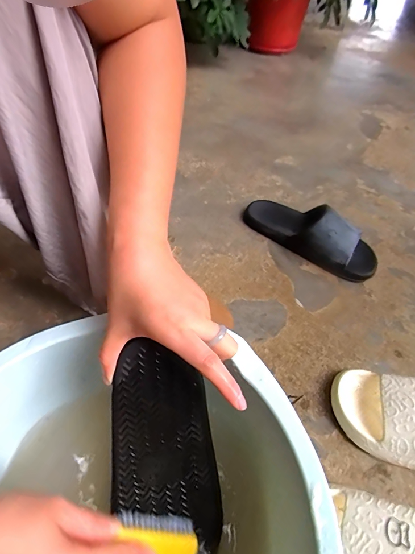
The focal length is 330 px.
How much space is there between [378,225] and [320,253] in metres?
0.208

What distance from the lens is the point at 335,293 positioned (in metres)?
0.579

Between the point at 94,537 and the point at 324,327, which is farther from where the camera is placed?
the point at 324,327

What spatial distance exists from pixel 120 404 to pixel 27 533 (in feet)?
0.343

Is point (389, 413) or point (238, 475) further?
point (389, 413)

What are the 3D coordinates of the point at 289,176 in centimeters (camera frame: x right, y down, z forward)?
(19.6, -24.1, 78.7)

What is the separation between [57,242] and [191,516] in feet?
1.019

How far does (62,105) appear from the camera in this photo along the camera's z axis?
23.9cm

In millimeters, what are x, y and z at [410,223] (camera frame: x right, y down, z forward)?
(436, -114, 704)

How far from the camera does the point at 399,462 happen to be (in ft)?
1.312

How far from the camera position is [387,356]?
0.502m

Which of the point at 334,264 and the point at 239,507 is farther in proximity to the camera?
the point at 334,264

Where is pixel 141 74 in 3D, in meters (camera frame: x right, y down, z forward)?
(-0.056, -0.170, 0.276)

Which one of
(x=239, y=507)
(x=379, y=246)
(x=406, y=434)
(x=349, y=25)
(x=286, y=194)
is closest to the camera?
(x=239, y=507)

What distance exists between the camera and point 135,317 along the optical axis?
26.7cm

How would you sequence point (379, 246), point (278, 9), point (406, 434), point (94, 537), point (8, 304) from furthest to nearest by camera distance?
point (278, 9) → point (379, 246) → point (8, 304) → point (406, 434) → point (94, 537)

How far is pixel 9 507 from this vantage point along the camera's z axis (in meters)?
0.235

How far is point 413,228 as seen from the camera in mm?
693

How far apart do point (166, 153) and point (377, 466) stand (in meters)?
0.440

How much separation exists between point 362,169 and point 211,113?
469 mm

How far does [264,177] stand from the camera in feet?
2.560

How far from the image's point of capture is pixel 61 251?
0.369 metres

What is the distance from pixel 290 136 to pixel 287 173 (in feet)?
0.529
